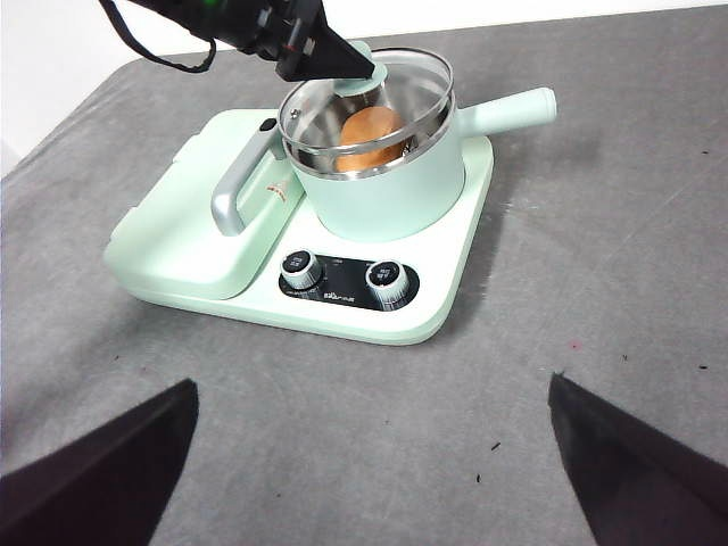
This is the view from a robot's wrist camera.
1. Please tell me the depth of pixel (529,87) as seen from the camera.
Close to 25.7 inches.
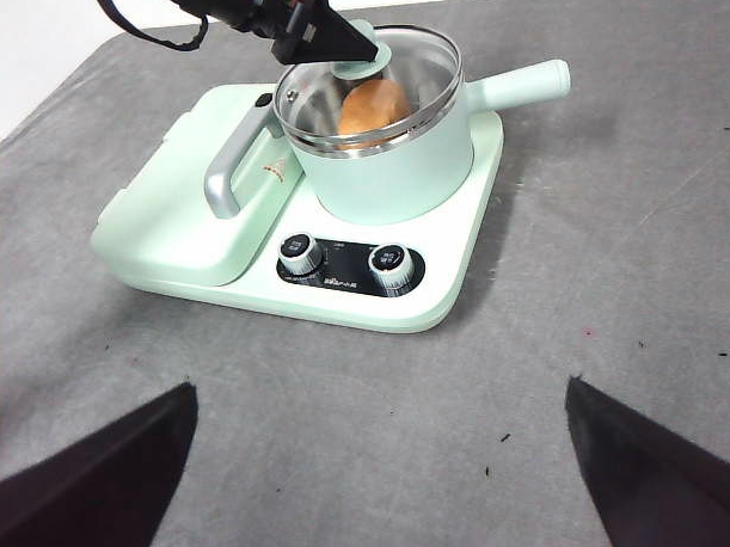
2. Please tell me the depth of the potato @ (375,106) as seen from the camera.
Close to 17.1 inches.
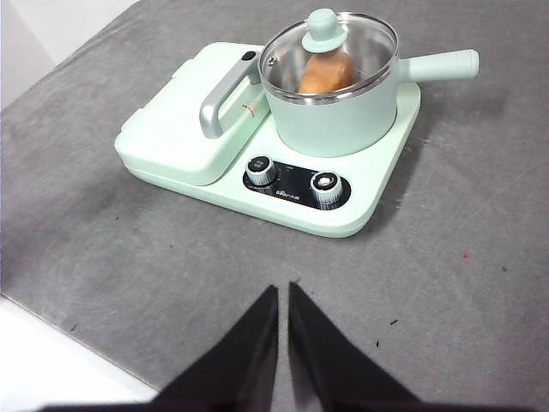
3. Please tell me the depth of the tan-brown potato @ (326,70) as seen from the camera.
Close to 16.8 inches.
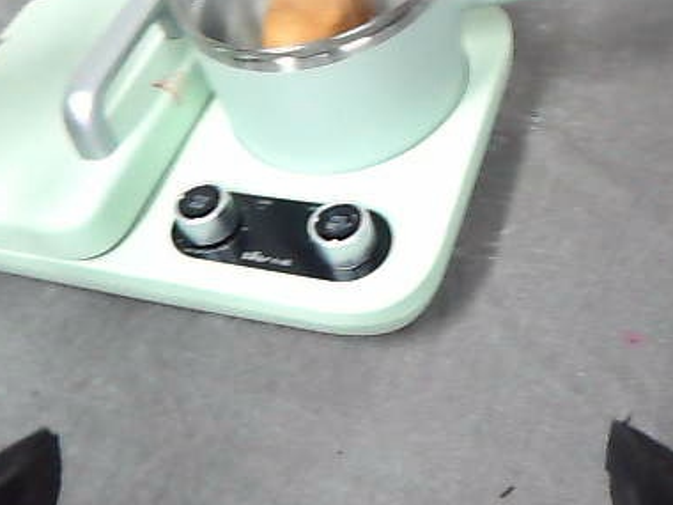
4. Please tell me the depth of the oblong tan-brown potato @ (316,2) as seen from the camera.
Close to 17.0 inches.
